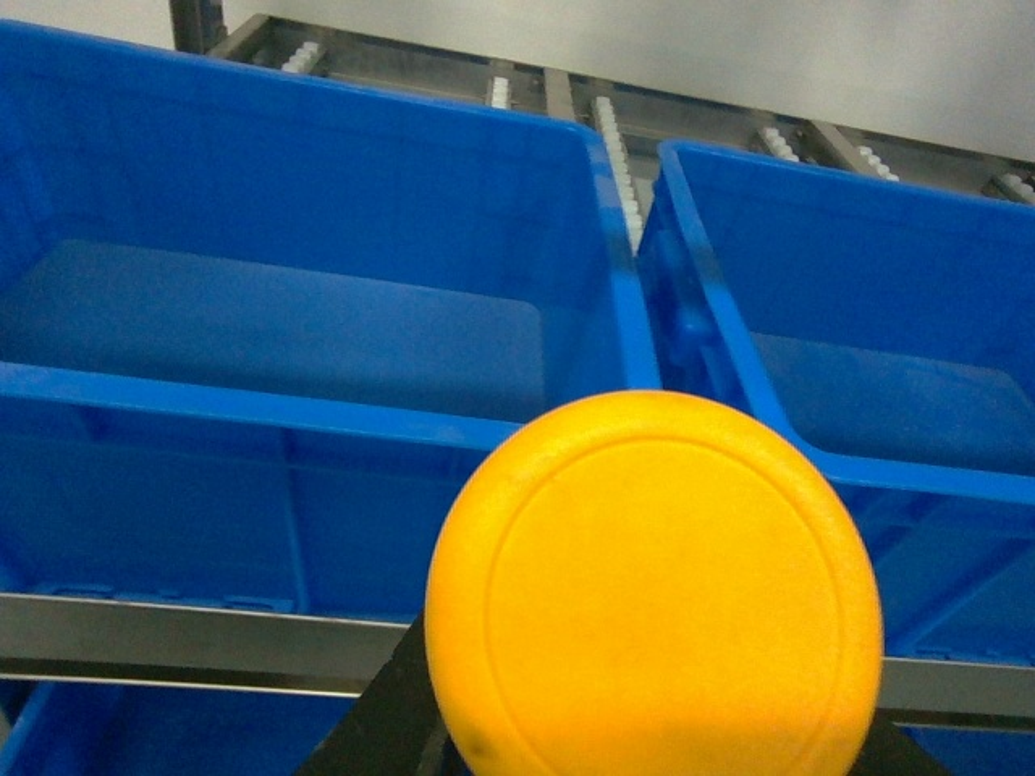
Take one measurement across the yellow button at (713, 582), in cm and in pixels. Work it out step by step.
Actual size ≈ 4.4 cm
Opposite edges: (427, 582), (875, 582)
Apparent size = 875 − 427 = 448 px
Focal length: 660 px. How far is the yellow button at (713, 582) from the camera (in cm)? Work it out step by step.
Distance from the camera = focal length × actual size / apparent size = 660 × 4.4 / 448 = 6.5 cm
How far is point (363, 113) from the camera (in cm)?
45.9
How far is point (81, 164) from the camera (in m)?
0.486
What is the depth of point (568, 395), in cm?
42.5
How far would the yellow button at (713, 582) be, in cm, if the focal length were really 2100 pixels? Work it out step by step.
Distance from the camera = focal length × actual size / apparent size = 2100 × 4.4 / 448 = 20.6 cm
